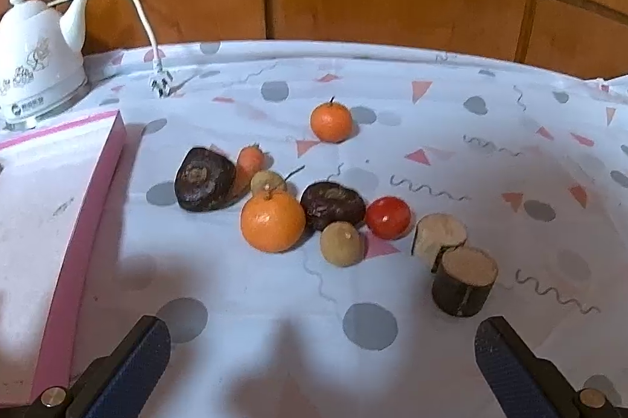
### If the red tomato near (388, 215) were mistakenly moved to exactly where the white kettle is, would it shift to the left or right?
Left

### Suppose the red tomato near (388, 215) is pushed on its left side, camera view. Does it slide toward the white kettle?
No

